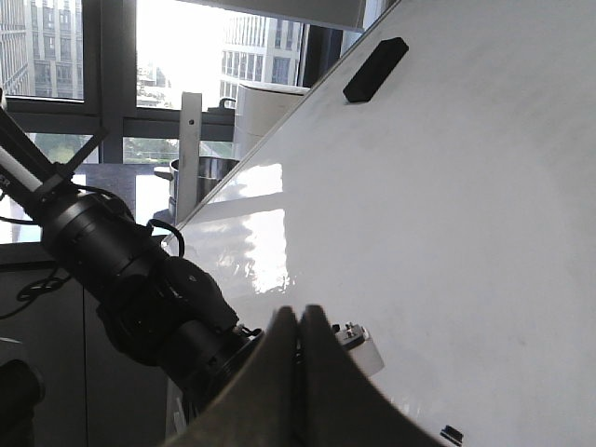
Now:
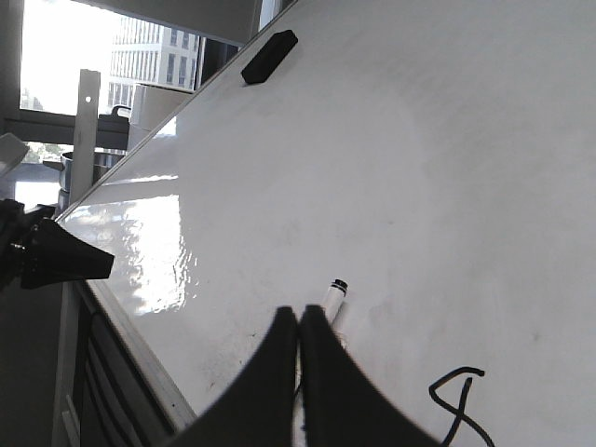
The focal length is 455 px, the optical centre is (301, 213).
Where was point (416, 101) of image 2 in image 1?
[560, 158]
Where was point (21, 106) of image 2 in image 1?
[138, 104]
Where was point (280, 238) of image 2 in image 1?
[381, 323]
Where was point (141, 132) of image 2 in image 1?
[244, 136]
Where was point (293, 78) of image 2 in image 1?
[402, 101]
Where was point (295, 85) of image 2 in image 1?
[403, 110]
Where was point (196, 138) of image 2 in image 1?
[295, 165]
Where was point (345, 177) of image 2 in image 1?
[461, 254]
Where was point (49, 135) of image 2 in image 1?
[164, 130]
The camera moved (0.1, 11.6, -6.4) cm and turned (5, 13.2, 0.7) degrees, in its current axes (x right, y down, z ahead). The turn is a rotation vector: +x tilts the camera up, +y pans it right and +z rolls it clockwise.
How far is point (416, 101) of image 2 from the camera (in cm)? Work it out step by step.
Match in image 1: (560, 158)
Lens distortion: small
Corrected for the turn = (560, 158) rotated by (-5, -13.2, -0.7) degrees = (434, 199)
Disparity in y = 199 - 101 = 98 px
Pixels from centre = 199 - 213 = -14 px
Depth = (focal length * move down - pixels from centre * move ahead) / disparity = (455 * 11.6 - (-14) * (-6.4)) / 98 = (5278 - 89.6) / 98 = 5188.4 / 98 = 52.9 cm
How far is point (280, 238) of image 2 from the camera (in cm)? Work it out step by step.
Match in image 1: (381, 323)
Lens distortion: small
Corrected for the turn = (381, 323) rotated by (-5, -13.2, -0.7) degrees = (278, 364)
Disparity in y = 364 - 238 = 126 px
Pixels from centre = 364 - 213 = 151 px
Depth = (focal length * move down - pixels from centre * move ahead) / disparity = (455 * 11.6 - 151 * (-6.4)) / 126 = (5278 - (-966.4)) / 126 = 6244.4 / 126 = 49.6 cm
